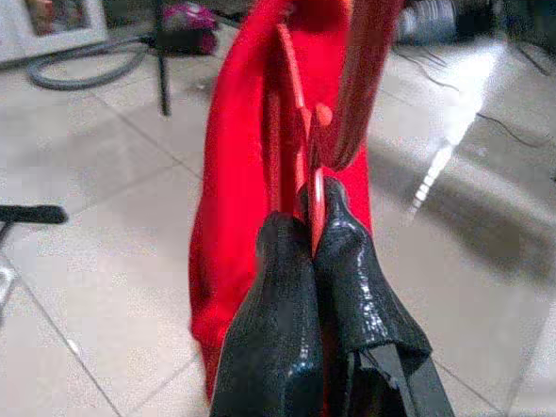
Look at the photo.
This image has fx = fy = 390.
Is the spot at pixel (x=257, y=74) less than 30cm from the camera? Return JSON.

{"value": true}

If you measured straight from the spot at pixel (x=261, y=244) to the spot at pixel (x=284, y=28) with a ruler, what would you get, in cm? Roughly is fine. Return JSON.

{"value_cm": 10}

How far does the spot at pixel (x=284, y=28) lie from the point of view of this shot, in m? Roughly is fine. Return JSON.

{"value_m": 0.14}

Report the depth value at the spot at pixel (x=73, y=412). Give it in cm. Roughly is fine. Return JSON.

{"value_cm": 72}

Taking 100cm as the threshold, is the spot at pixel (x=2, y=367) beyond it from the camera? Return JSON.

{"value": false}

